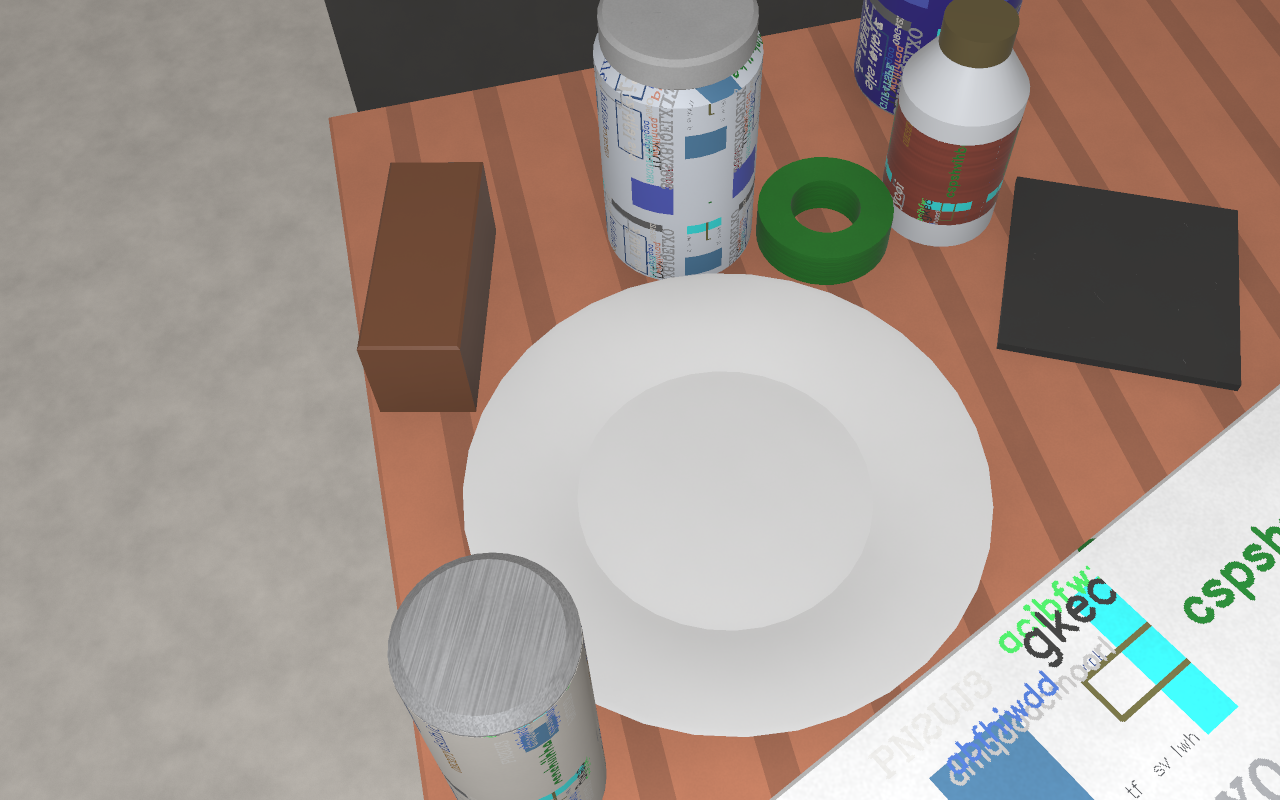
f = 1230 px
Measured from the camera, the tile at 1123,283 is 55.4 cm away.
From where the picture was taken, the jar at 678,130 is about 48.2 cm away.
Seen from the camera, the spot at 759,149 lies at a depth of 61.2 cm.
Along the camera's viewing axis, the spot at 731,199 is 52.7 cm out.
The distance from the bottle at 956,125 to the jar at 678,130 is 12.1 cm.
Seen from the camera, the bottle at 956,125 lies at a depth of 51.2 cm.
